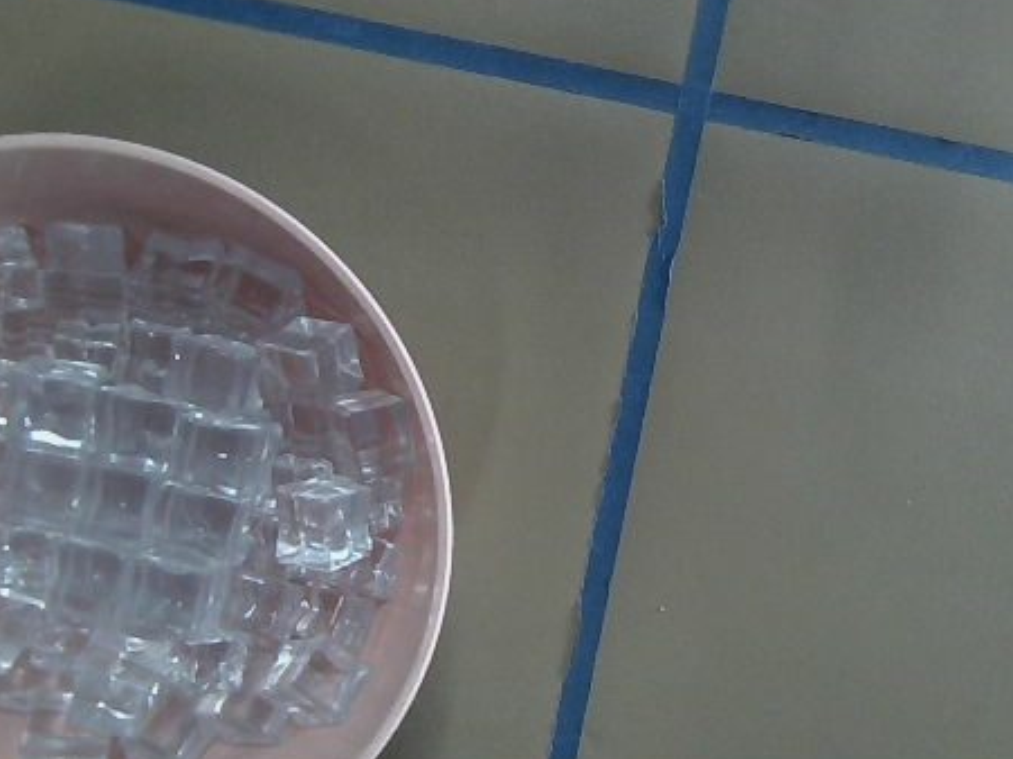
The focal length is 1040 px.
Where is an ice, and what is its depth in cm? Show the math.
Location: (320, 510)
Opposite edges: (324, 479), (324, 569)
Size in the image = 569 - 479 = 90 px
Physical size ~ 2.8 cm
Depth = focal length * physical size / size in the image = 1040 * 2.8 / 90 = 32.4 cm
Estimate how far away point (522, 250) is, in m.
0.362
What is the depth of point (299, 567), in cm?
32.1
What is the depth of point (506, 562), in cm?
37.0
